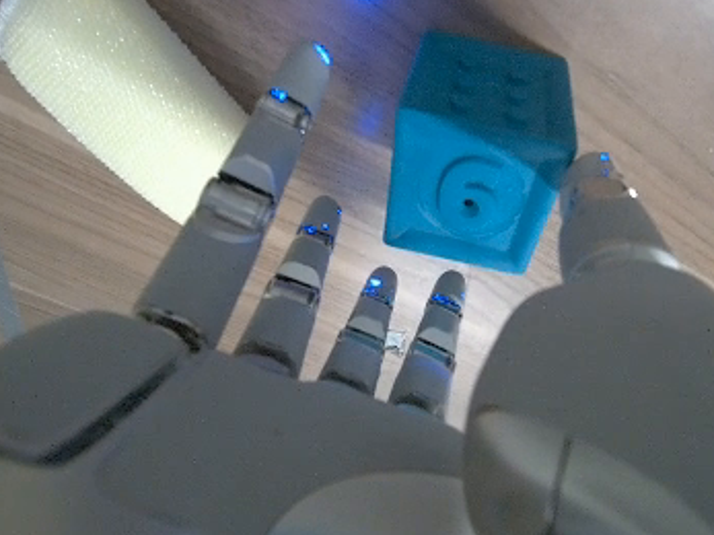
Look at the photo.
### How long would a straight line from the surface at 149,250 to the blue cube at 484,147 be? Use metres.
0.239 metres

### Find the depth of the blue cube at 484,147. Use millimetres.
123 millimetres

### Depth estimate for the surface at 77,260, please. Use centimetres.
32.7 centimetres

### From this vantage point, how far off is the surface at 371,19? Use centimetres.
16.8 centimetres

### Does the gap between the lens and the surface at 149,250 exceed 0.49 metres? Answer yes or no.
no

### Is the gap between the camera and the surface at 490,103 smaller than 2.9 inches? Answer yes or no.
no

